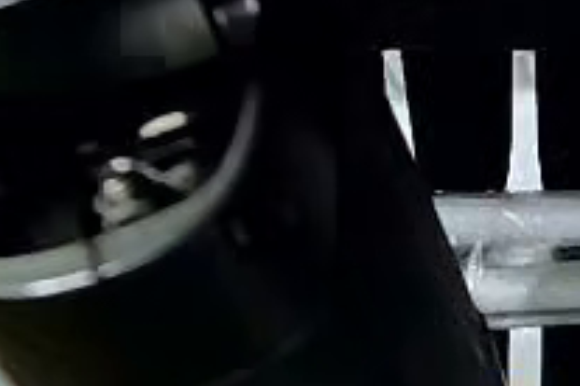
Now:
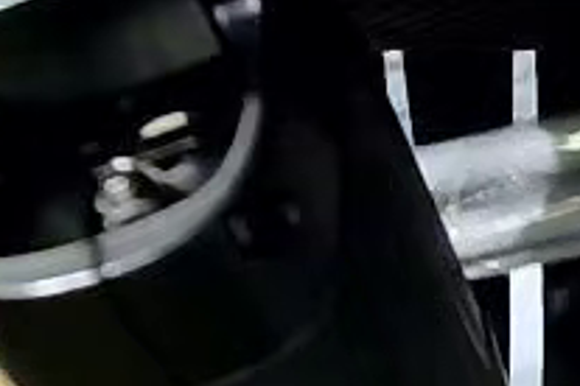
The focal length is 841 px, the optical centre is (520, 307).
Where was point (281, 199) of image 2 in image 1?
on the gripper
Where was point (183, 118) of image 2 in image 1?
on the gripper
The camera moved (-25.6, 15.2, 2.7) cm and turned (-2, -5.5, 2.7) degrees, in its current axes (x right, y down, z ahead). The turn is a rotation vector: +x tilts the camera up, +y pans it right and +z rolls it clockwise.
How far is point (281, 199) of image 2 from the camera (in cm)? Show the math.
Match in image 1: it moves with the camera, so can't triangulate
Depth ≈ 5.2 cm
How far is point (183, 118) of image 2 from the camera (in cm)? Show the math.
Match in image 1: it moves with the camera, so can't triangulate
Depth ≈ 5.4 cm
